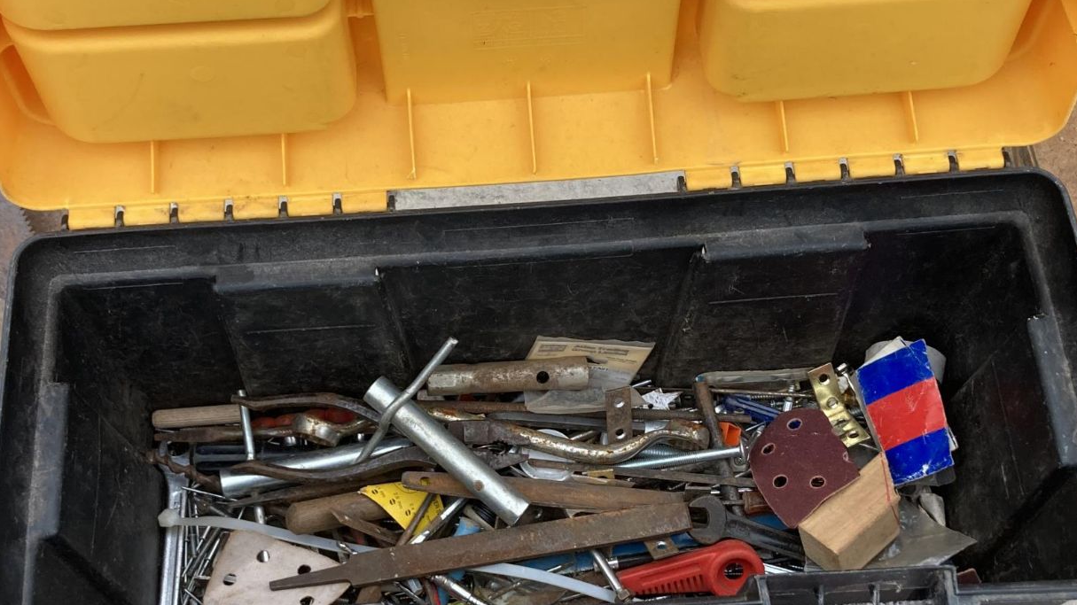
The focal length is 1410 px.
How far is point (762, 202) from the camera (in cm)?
61.4
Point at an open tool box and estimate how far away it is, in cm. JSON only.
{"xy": [537, 60], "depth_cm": 59.7}
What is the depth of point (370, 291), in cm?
62.0
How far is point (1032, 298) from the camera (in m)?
0.599
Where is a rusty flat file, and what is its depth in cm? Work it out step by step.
Pixel: (498, 548)
Edges: (269, 585), (685, 517)
Apparent span = √((685 - 269)² + (585 - 517)²) = 422 px
Physical span ≈ 18.2 cm
Distance from the camera = focal length × physical span / apparent span = 1410 × 18.2 / 422 = 60.8 cm
